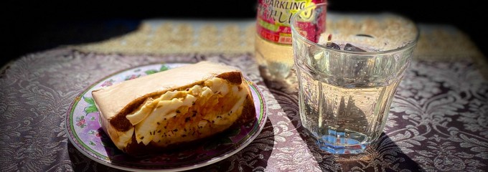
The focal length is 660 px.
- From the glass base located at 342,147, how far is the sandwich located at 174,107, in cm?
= 13.6
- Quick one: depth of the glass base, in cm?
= 51.7
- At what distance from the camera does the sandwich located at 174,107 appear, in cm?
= 48.4
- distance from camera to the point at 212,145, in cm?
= 49.8
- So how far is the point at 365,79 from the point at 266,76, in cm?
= 15.6
